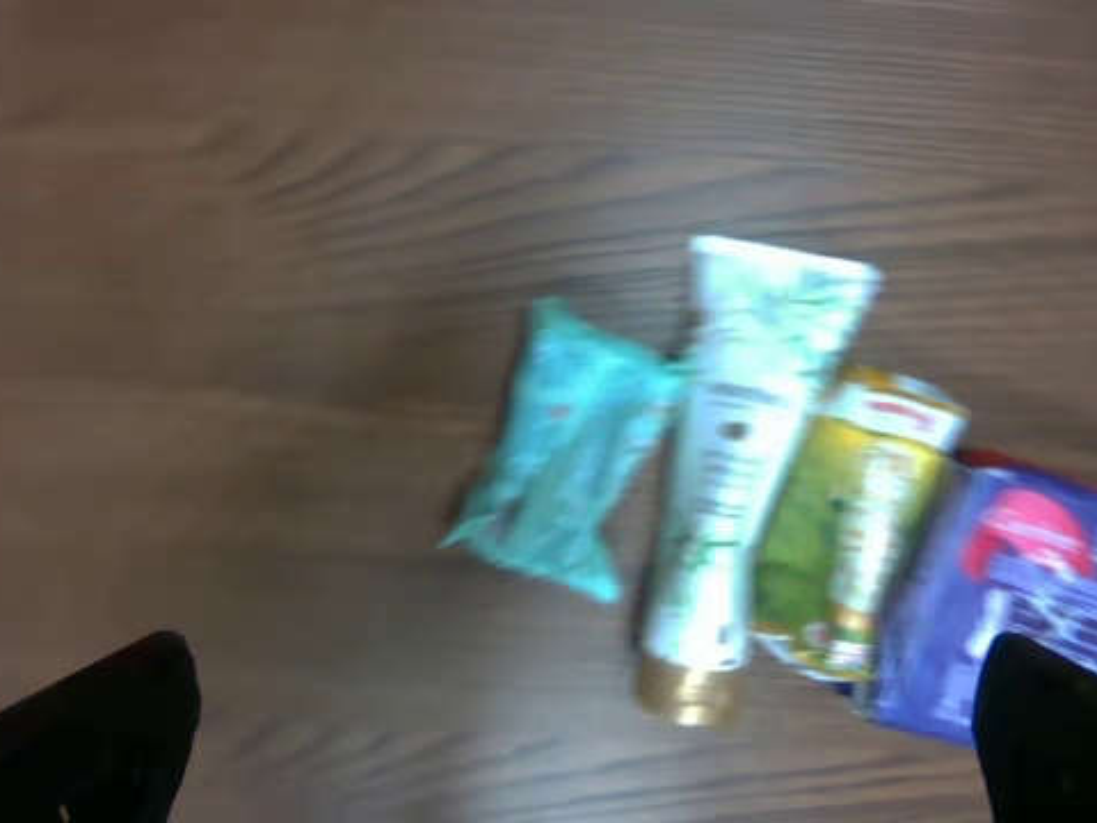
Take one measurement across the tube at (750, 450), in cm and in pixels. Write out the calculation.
True size: about 20.9 cm
Edges: (703, 723), (786, 250)
Apparent size = sqrt((786 - 703)^2 + (723 - 250)^2) = 480 px
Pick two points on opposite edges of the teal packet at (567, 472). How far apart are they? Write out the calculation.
True size: about 11.2 cm
Edges: (528, 575), (618, 338)
Apparent size = sqrt((618 - 528)^2 + (575 - 338)^2) = 254 px
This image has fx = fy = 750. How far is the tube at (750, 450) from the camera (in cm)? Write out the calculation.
Depth = focal length * true size / apparent size = 750 * 20.9 / 480 = 32.7 cm
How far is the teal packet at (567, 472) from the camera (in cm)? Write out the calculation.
Depth = focal length * true size / apparent size = 750 * 11.2 / 254 = 33.1 cm
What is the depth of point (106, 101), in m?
0.327
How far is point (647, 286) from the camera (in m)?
0.342
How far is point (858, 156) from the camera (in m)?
0.337
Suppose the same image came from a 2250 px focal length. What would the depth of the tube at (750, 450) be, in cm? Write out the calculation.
Depth = focal length * true size / apparent size = 2250 * 20.9 / 480 = 98.0 cm
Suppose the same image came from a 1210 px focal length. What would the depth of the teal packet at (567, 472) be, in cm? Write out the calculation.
Depth = focal length * true size / apparent size = 1210 * 11.2 / 254 = 53.4 cm
